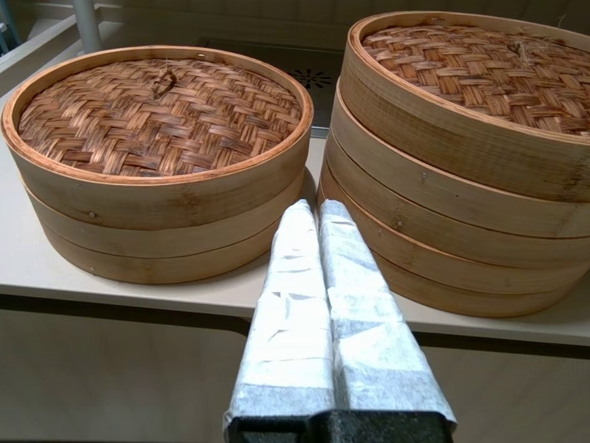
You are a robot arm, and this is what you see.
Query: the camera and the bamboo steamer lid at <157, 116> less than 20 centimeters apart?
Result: Nope
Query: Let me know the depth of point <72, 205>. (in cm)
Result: 26.7 centimeters
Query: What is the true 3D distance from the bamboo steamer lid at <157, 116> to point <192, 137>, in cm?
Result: 4.5 centimeters
